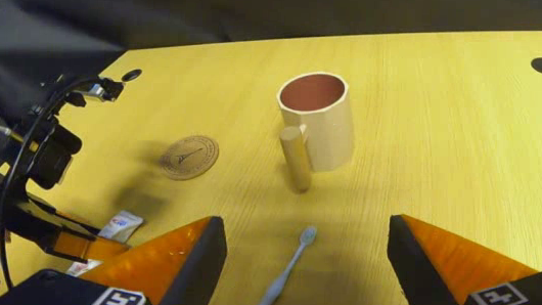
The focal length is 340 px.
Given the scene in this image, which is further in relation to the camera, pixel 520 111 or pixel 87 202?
pixel 87 202

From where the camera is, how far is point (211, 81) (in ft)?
2.014

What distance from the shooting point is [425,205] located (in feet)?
1.026

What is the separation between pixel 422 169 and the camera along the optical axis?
346mm

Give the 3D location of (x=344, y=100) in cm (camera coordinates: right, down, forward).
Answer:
(7.4, -5.8, 32.4)

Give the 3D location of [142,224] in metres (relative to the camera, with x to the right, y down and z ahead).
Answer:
(-0.160, 0.110, 0.388)

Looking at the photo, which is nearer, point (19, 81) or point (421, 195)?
point (421, 195)

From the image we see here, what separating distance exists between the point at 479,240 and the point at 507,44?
43.3 cm

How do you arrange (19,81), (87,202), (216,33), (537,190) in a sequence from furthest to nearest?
(19,81)
(216,33)
(87,202)
(537,190)

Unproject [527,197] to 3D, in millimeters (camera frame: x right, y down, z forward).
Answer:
(262, 73, 270)

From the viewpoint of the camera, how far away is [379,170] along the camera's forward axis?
365 mm

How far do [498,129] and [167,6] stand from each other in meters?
0.680

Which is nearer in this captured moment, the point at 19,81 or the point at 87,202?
the point at 87,202

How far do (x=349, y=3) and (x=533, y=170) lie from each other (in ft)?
1.477

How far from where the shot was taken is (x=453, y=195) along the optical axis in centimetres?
30.8

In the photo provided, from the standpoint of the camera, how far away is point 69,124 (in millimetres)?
619

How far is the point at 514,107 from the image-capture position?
1.176 ft

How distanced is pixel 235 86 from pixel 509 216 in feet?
1.584

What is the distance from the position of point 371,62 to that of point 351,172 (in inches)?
10.34

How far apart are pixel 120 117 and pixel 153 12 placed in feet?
0.948

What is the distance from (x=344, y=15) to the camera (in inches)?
22.09

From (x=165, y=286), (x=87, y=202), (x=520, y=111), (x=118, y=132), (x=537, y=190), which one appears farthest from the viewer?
(x=118, y=132)

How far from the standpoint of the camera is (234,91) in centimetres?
56.5
